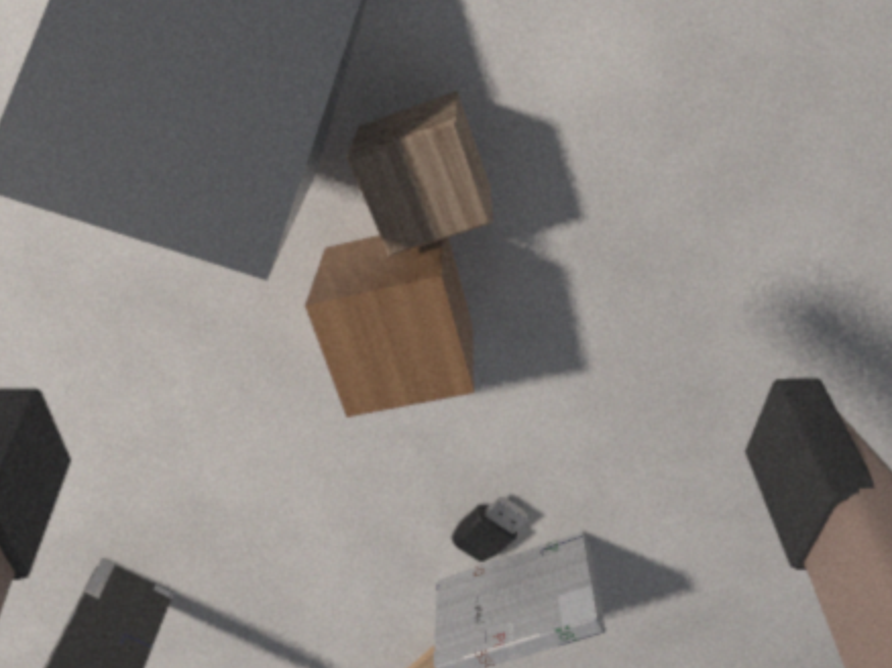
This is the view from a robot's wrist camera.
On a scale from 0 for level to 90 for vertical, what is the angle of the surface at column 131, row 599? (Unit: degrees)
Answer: about 90 deg
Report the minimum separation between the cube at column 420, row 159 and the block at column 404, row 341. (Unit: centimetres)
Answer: about 0.5 cm
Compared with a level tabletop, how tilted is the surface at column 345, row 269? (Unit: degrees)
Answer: about 90 deg
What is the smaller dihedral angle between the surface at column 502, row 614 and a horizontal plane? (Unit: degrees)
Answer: about 90 deg
